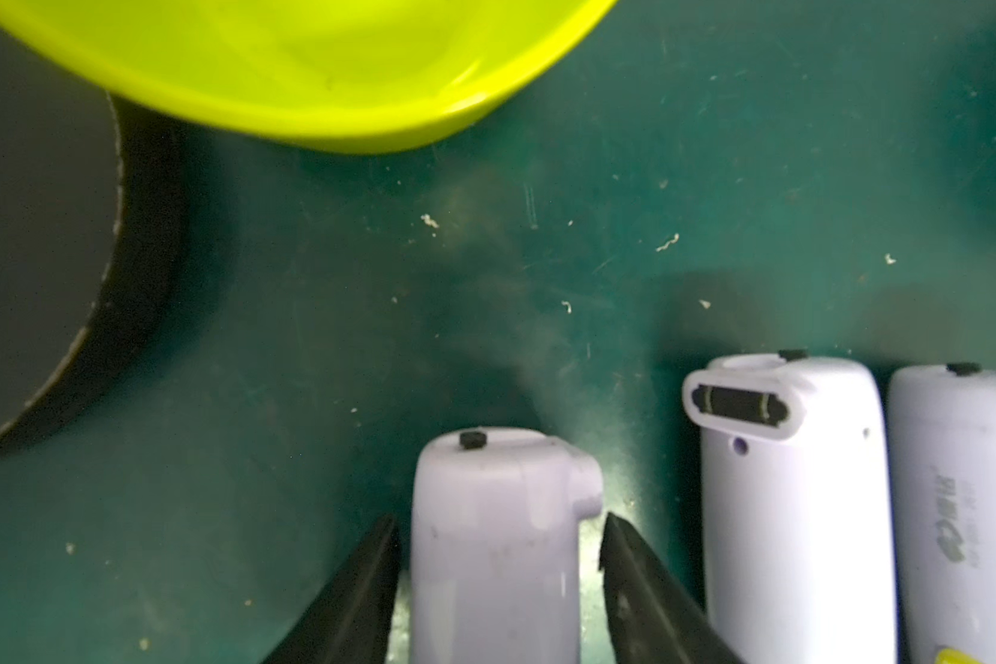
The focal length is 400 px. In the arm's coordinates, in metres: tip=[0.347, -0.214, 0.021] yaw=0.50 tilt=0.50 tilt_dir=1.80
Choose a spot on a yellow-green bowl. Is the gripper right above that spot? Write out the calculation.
Yellow-green bowl: at (348, 59)
Where the gripper would land: (500, 540)
Error right in the picture ≈ -0.035 m
Error up in the picture ≈ 0.107 m
Picture right, in the arm's axes = (cos(yaw), sin(yaw)) = (cos(0.50), sin(0.50)) = (0.878, 0.479)
Picture up, in the arm's axes = (-sin(yaw), cos(yaw)) = (-0.479, 0.878)
Move = error right · picture right + error up · picture up = -0.035 · (0.878, 0.479) + 0.107 · (-0.479, 0.878) = (-0.082, 0.077) m
Goal = tip + move = (0.347, -0.214) + (-0.082, 0.077) = (0.265, -0.137) m
Distance to move = √((-0.082)² + 0.077²) = 0.112 m
Lined up (within 0.02 m)? 0.112 ≥ 0.02, so no
